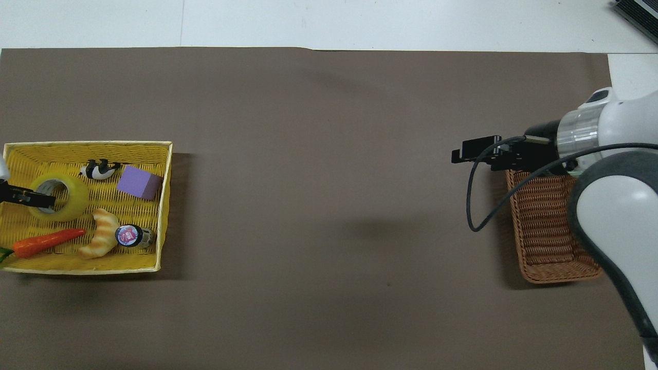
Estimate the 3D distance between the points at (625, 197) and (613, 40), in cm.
91.8
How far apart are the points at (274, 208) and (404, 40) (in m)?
0.563
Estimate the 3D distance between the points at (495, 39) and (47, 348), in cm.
134.3
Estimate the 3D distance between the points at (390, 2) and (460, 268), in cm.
72.7
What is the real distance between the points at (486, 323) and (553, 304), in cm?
17.0
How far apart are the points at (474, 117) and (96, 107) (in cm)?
96.8
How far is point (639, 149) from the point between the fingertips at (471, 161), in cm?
25.5
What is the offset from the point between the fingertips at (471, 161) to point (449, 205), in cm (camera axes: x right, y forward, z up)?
5.4, 27.1, -9.3
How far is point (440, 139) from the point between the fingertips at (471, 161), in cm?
30.1
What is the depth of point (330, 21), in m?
0.947
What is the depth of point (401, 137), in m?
0.899
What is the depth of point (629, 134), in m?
0.372
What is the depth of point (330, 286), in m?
0.849
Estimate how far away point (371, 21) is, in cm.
94.3
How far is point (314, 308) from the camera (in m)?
0.843
